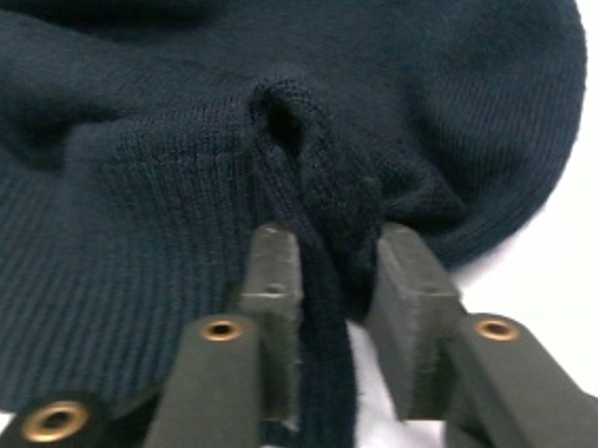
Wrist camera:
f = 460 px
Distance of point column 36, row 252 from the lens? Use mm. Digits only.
141
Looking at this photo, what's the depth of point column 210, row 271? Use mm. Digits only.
127
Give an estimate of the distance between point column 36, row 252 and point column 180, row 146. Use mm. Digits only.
63
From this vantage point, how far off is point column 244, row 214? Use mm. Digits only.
120
